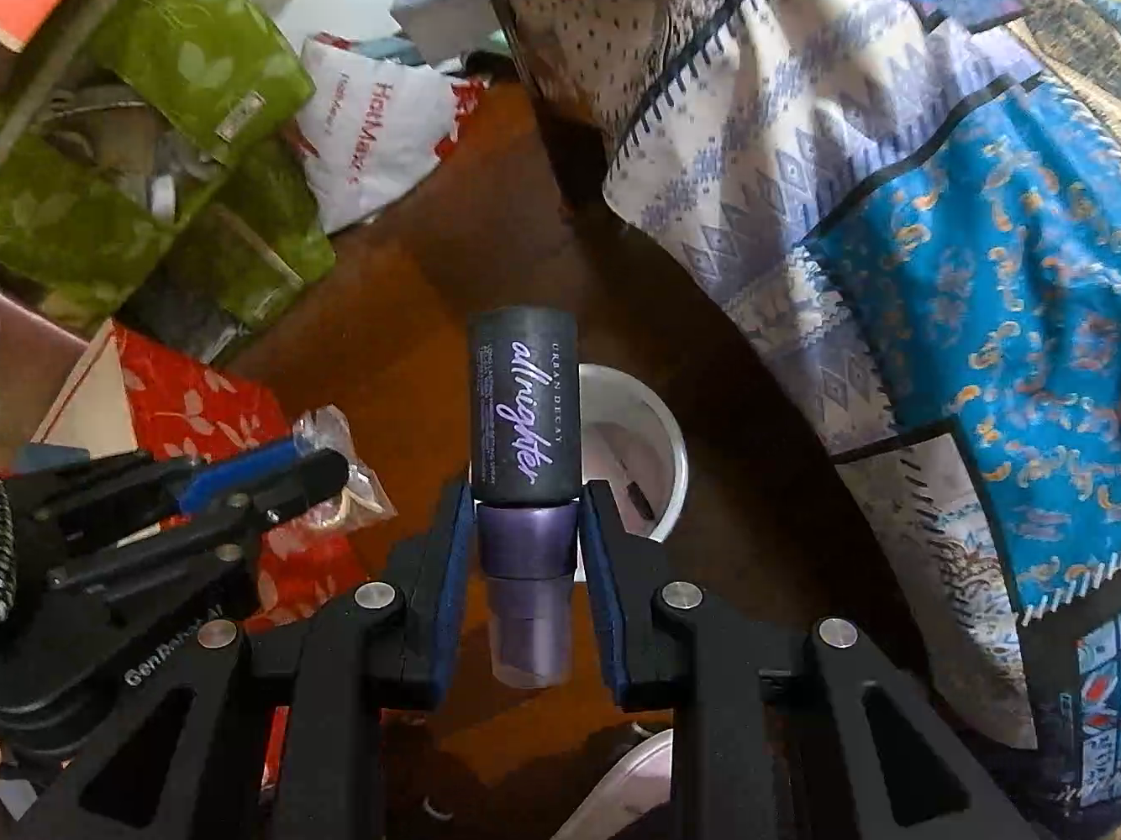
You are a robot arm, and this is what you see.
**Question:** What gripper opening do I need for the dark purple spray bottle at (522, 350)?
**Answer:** It measures about 22 mm.

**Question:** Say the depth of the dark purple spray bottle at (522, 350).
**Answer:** That's 112 mm.

